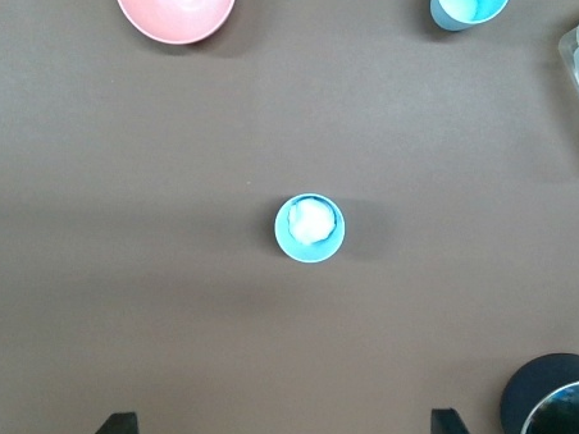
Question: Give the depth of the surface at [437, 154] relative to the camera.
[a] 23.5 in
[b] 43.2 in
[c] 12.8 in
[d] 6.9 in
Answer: [a]

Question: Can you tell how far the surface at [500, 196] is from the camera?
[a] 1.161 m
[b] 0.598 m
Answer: [b]

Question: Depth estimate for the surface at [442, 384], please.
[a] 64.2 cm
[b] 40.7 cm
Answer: [a]

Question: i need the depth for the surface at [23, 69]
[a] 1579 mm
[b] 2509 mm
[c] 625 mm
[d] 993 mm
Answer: [c]

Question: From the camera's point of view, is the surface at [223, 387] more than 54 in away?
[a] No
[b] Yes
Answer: [a]

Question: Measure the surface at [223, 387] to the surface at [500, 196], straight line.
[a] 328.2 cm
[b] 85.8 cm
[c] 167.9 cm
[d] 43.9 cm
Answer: [d]

